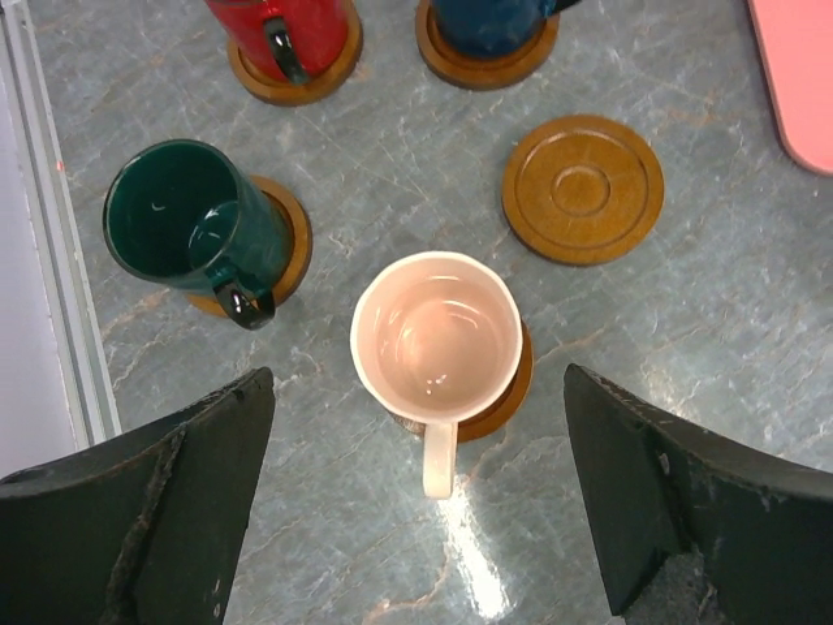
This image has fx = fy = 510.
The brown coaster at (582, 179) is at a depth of 35.6 cm.
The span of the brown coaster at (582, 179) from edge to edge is 10.8 cm.
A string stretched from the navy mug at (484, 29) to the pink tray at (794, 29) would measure 22.1 cm.
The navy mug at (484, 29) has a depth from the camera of 34.7 cm.
